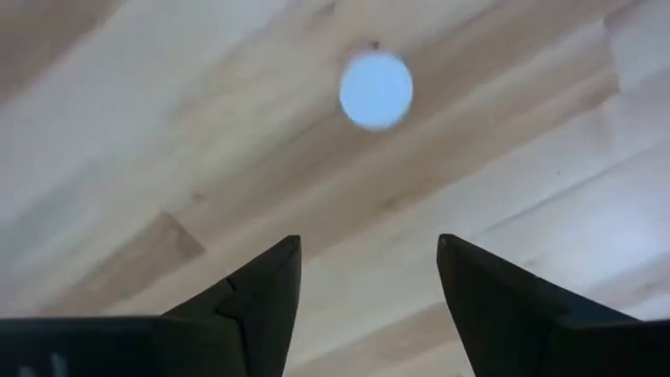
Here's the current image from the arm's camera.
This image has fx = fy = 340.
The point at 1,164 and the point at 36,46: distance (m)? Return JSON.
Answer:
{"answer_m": 0.08}
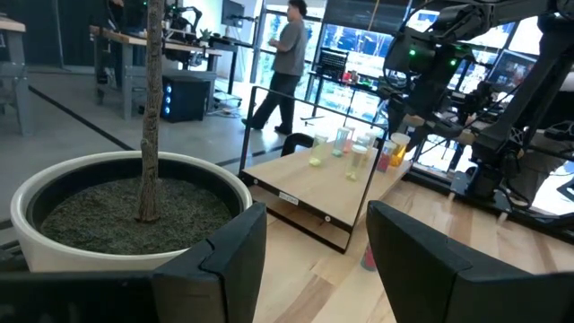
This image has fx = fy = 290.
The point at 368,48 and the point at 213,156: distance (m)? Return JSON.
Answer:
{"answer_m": 2.75}
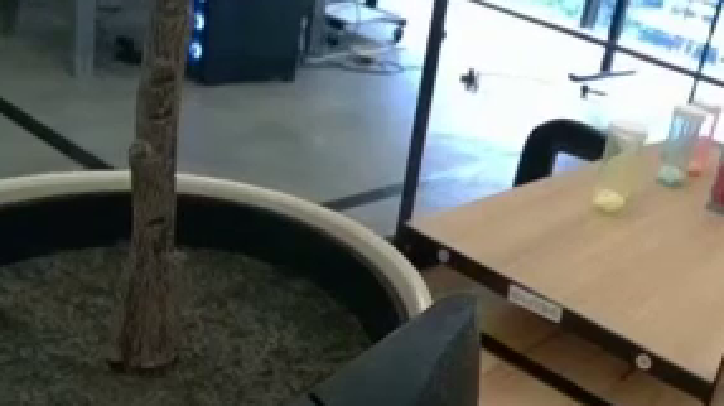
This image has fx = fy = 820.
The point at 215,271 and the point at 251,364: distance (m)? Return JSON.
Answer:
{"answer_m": 0.04}
